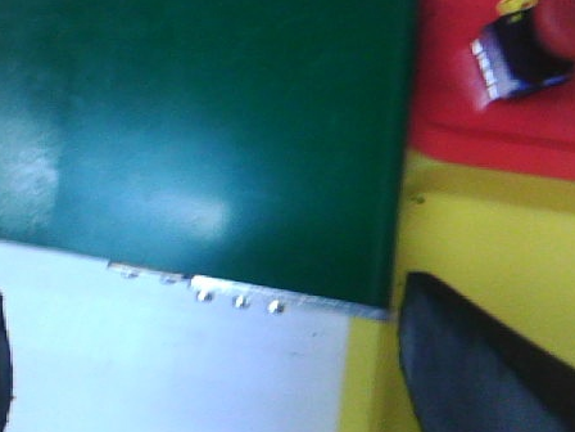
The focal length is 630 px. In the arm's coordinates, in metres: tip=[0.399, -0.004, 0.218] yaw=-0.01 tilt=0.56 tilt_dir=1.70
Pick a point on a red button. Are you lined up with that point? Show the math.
Red button: at (574, 10)
Spot straight below the gripper: (243, 306)
Offset right in the picture ≈ 0.129 m
Offset up in the picture ≈ 0.107 m
Picture right, in the arm's axes = (cos(yaw), sin(yaw)) = (cos(-0.01), sin(-0.01)) = (1.000, -0.010)
Picture up, in the arm's axes = (-sin(yaw), cos(yaw)) = (0.010, 1.000)
Move = offset right * picture right + offset up * picture up = 0.129 * (1.000, -0.010) + 0.107 * (0.010, 1.000) = (0.130, 0.106) m
Target = tip + move = (0.399, -0.004) + (0.130, 0.106) = (0.529, 0.102) m
Distance to move = sqrt(0.130^2 + 0.106^2) = 0.168 m
Lined up (within 0.02 m)? 0.168 >= 0.02, so no
